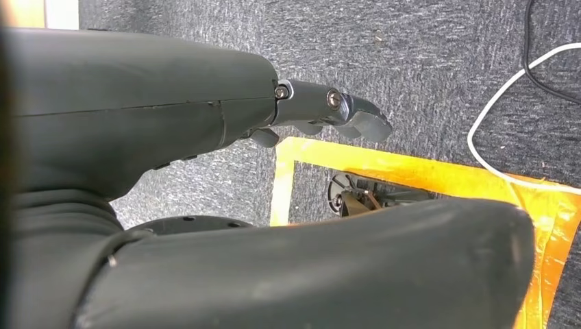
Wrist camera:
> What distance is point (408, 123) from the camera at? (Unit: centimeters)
Somewhere near 56.4 cm.
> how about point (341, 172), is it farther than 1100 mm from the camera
Nope.
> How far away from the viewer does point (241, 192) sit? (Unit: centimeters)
It's about 89.4 cm away.
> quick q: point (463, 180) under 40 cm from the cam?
Nope.
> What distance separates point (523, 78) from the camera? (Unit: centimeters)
45.6 cm.
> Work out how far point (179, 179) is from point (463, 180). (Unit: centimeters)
Close to 90.1 cm.
